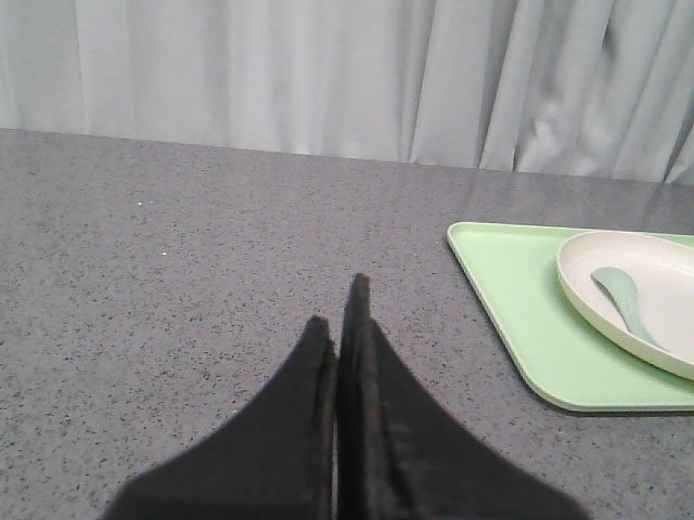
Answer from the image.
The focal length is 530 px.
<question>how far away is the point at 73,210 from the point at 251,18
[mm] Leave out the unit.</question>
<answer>315</answer>
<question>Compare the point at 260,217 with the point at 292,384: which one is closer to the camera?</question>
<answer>point at 292,384</answer>
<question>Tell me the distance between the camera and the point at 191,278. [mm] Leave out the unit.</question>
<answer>467</answer>
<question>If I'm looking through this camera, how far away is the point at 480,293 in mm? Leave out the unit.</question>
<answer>483</answer>
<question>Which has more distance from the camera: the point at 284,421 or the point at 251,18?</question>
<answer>point at 251,18</answer>
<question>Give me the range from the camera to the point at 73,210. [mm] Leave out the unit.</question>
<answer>539</answer>
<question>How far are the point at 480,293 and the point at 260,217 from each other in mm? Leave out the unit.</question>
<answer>248</answer>
